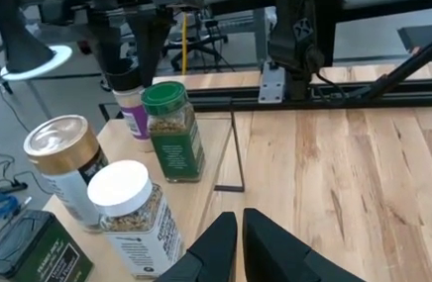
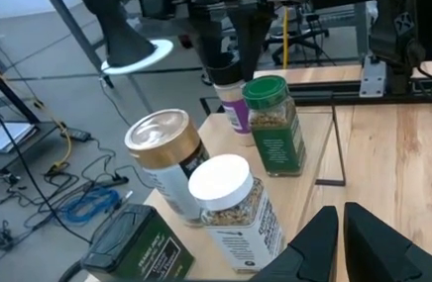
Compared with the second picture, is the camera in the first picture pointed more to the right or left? Right
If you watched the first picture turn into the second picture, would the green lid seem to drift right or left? Right
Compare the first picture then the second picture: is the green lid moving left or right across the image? Right
